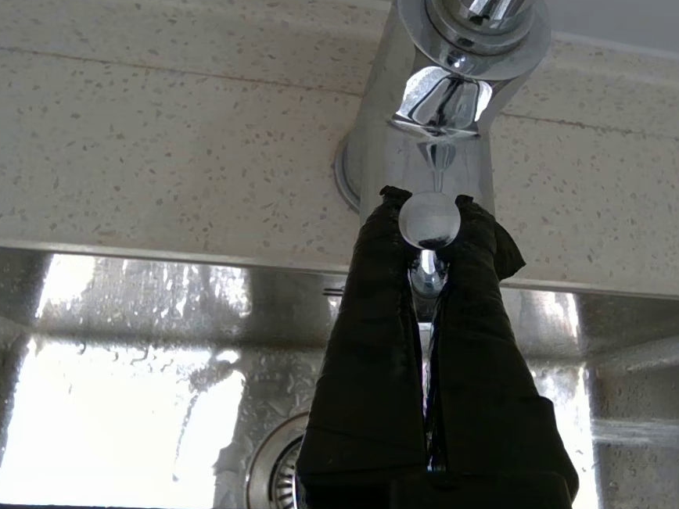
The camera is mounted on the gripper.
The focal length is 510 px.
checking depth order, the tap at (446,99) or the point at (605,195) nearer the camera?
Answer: The tap at (446,99), it seems.
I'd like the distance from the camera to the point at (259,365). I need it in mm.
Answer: That's 408 millimeters.
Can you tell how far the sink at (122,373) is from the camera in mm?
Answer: About 388 millimeters from the camera.
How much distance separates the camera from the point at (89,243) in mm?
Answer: Roughly 224 millimeters from the viewpoint.
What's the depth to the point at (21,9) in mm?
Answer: It's 232 millimeters away.
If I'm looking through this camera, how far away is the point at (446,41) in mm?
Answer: Close to 148 millimeters.
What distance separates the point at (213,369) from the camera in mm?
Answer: It's roughly 404 millimeters from the lens.
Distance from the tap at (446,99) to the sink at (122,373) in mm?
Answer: It comes to 330 millimeters.
